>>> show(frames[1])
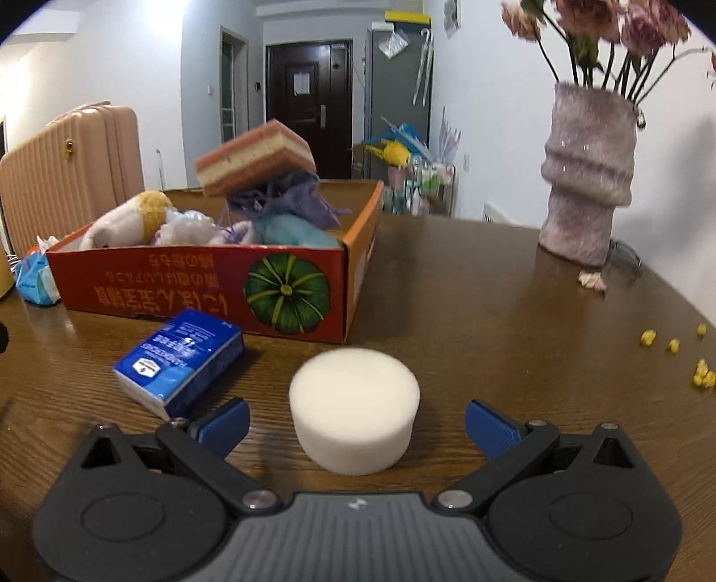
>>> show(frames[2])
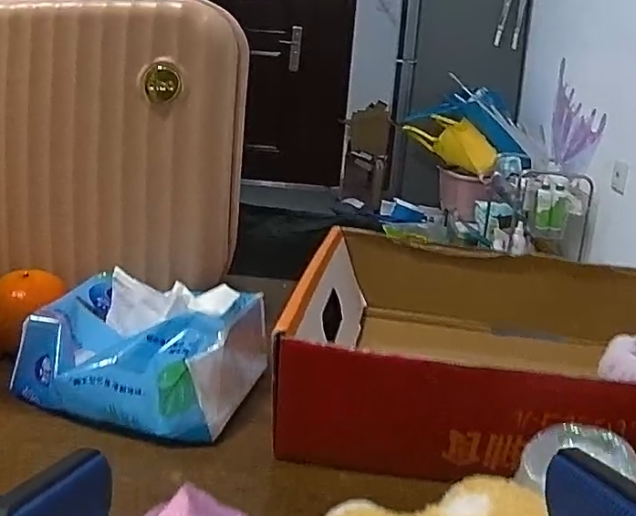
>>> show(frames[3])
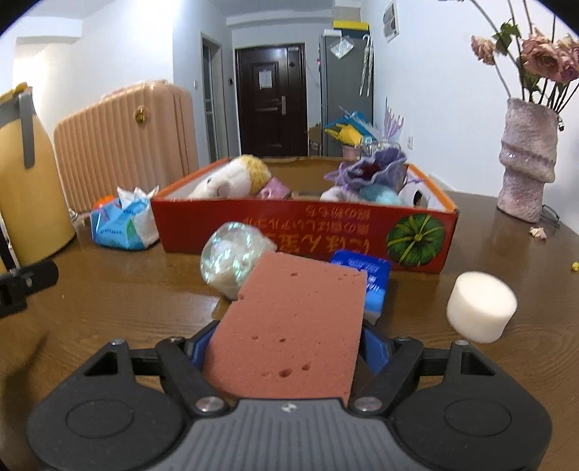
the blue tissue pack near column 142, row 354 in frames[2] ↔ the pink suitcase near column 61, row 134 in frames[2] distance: 18.7cm
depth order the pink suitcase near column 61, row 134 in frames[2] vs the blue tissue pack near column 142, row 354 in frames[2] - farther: the pink suitcase
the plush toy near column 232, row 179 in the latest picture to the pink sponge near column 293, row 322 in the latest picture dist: 21.9cm
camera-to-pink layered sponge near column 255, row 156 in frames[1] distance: 19.8cm
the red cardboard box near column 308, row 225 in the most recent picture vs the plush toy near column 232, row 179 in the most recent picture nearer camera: the red cardboard box
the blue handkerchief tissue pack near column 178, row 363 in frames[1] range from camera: 16.8cm
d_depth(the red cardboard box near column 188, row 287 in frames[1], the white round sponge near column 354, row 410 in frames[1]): 8.5cm
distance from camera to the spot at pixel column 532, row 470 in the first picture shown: 6.9cm
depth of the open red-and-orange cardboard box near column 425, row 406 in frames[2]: 31.9cm
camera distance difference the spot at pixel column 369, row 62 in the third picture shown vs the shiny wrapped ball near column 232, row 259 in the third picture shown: 195.3cm
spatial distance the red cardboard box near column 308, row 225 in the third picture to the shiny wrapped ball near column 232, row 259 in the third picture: 8.5cm
